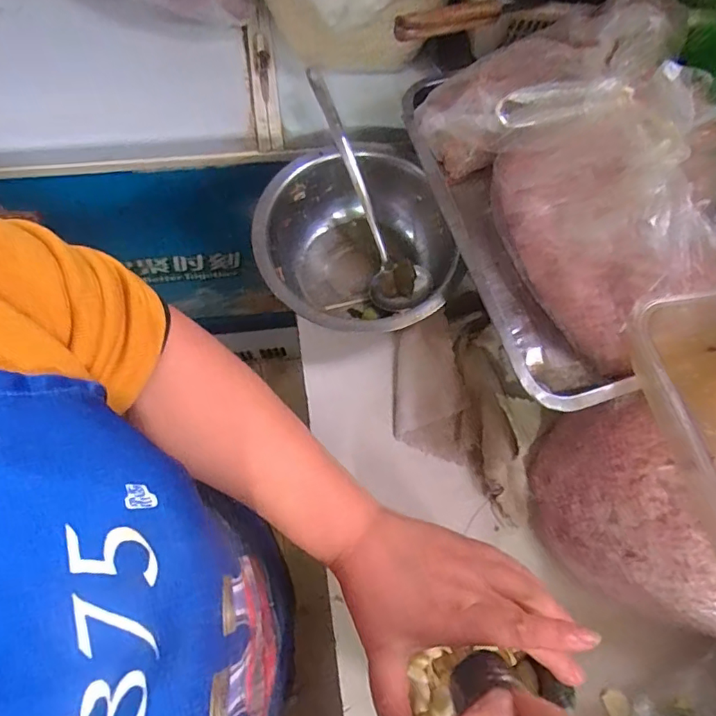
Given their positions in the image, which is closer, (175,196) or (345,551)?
(345,551)

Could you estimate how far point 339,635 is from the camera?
1.589 feet

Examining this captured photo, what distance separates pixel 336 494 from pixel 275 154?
45.6 centimetres

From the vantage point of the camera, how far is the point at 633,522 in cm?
43.5

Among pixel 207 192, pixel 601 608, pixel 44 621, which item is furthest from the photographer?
pixel 207 192

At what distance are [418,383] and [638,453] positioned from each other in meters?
0.222

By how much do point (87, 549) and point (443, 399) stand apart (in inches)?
16.73

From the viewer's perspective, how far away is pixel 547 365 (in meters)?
0.484

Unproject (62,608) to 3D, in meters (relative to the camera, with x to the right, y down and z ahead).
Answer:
(-0.095, 0.080, 0.166)

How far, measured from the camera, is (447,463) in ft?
1.778

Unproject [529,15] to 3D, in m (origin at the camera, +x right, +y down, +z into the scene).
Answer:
(0.178, -0.354, 0.536)

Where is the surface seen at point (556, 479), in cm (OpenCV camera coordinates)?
(19.1, 11.6, 49.8)

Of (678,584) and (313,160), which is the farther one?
(313,160)

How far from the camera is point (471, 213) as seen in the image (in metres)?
0.559

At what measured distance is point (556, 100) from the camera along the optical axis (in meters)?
0.411

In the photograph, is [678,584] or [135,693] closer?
[135,693]

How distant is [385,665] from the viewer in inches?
13.13

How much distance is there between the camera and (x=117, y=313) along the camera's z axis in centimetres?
27.3

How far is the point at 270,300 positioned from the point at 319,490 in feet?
2.442

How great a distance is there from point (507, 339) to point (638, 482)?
0.529ft

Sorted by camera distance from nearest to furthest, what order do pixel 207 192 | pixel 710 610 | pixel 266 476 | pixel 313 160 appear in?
1. pixel 266 476
2. pixel 710 610
3. pixel 313 160
4. pixel 207 192

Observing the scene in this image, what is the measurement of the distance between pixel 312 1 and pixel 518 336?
40.8 cm

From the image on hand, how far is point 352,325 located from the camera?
51.2cm
